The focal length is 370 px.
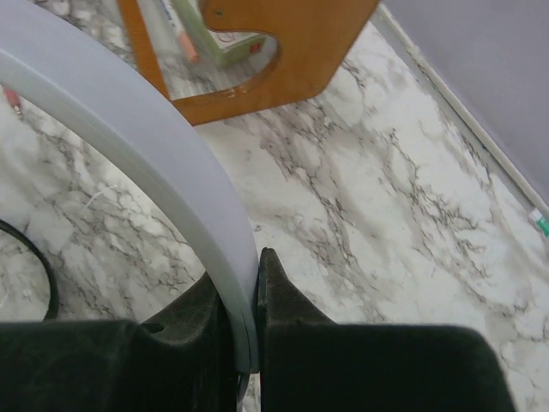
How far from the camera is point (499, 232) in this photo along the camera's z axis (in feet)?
1.445

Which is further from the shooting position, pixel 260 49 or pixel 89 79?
pixel 260 49

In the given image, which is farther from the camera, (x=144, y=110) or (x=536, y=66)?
(x=536, y=66)

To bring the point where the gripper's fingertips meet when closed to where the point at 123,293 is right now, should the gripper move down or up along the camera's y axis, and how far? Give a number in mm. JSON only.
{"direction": "down", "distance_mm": 59}

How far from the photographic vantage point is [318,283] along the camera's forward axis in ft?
1.223

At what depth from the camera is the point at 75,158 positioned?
0.351 meters

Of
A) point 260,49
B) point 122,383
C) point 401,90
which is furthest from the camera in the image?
point 401,90

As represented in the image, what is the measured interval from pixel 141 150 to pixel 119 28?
1.304 feet

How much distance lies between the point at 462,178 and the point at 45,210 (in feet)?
1.483

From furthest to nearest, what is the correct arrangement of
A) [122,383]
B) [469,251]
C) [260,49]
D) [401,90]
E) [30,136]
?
1. [401,90]
2. [469,251]
3. [260,49]
4. [30,136]
5. [122,383]

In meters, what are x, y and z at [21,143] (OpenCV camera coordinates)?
(-0.240, -0.059, 0.344)

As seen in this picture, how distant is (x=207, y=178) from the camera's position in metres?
0.095

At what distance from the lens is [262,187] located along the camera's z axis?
0.387 metres

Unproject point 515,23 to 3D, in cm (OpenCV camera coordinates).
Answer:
(25.0, -18.9, 38.9)

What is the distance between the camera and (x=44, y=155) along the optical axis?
13.59 inches

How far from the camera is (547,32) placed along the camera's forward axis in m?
0.372

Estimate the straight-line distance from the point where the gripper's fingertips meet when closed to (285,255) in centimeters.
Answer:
22.7

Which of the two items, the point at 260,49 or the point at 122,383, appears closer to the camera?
the point at 122,383

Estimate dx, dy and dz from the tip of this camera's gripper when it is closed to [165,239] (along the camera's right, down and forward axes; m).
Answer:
(-0.094, 0.012, 0.202)

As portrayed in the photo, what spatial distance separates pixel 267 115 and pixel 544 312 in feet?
1.255

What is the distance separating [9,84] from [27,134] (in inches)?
13.39

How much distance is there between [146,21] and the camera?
0.400 m

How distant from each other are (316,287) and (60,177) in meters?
0.268

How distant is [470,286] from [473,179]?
12.9 centimetres

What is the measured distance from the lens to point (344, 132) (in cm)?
42.9

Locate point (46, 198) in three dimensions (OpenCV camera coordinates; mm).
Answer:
(-211, -7, 336)

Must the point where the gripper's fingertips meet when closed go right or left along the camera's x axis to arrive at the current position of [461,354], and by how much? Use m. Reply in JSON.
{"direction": "right", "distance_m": 0.026}
